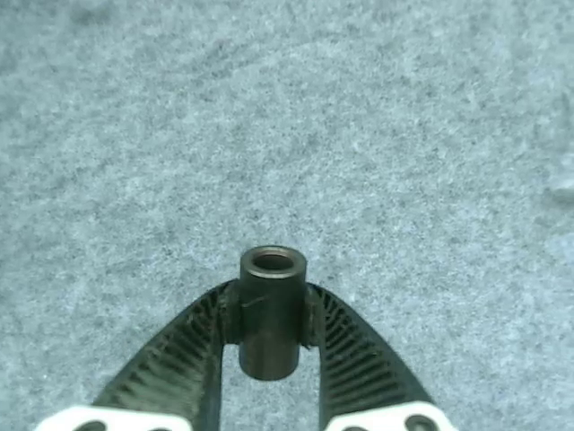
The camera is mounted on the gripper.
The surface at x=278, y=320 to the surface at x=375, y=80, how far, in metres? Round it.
0.10 m.
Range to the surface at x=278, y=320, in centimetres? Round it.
12 cm.
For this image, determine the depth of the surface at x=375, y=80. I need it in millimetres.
164 mm.
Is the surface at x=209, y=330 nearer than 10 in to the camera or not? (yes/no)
Yes.
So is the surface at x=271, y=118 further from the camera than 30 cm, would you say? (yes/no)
No.
